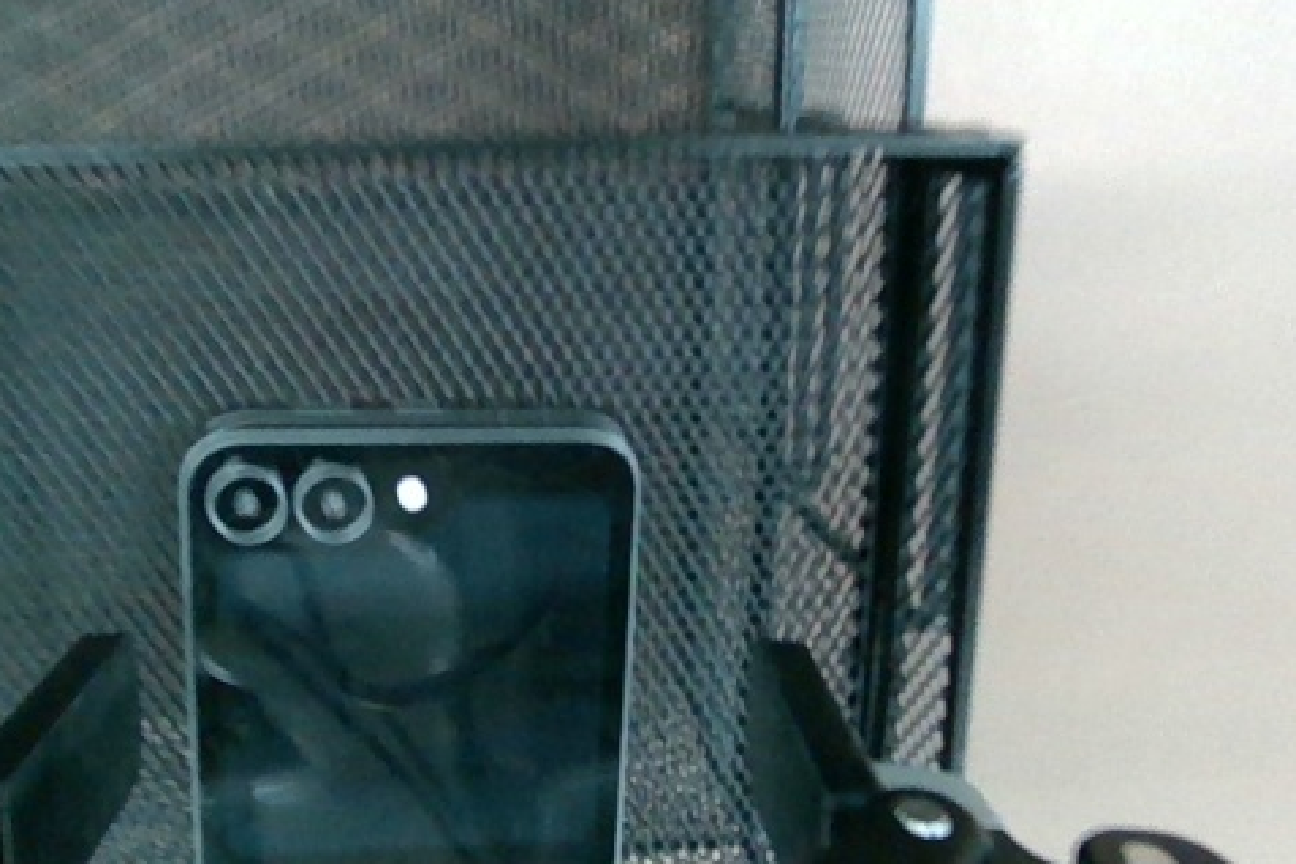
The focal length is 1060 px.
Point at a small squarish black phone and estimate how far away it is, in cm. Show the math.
Location: (408, 675)
Opposite edges: (197, 658), (626, 644)
Span in the image = √((626 - 197)² + (658 - 644)²) = 429 px
Physical span ≈ 7.0 cm
Depth = focal length · physical span / span in the image = 1060 · 7.0 / 429 = 17.3 cm
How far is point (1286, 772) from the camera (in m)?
0.366
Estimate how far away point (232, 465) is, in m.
0.163
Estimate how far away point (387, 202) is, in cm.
28.3
